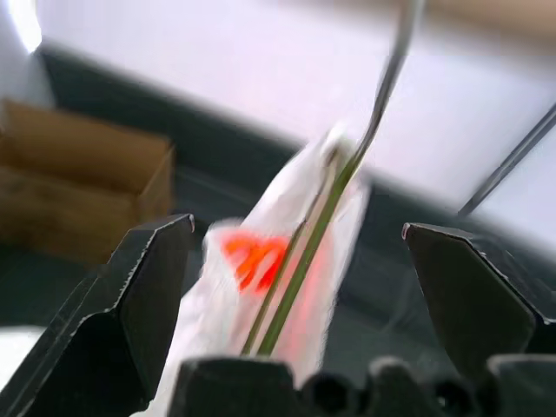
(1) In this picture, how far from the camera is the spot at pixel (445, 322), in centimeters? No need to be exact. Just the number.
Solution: 8
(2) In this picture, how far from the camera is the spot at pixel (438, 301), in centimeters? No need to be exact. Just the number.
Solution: 9
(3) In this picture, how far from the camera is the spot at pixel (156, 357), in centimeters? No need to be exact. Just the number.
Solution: 7
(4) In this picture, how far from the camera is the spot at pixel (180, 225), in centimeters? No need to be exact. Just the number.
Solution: 9
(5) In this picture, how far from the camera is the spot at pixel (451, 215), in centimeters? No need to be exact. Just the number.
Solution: 72
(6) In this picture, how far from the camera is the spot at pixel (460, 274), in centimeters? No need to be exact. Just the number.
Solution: 8
